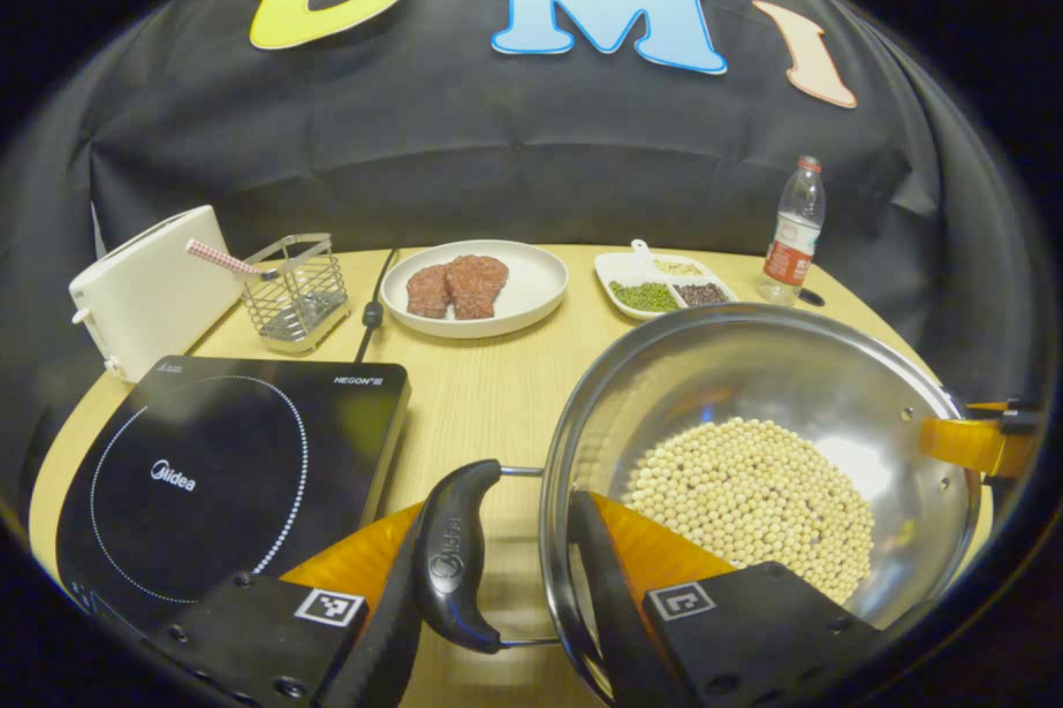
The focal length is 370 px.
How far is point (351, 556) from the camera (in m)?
0.091
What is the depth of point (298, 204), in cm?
53.4
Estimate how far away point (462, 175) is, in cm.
51.2
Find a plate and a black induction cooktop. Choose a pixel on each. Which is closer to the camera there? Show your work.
Plate: pixel (531, 283), depth ≈ 45.4 cm
Black induction cooktop: pixel (229, 479), depth ≈ 16.6 cm
Depths: 16.6 < 45.4
Answer: black induction cooktop
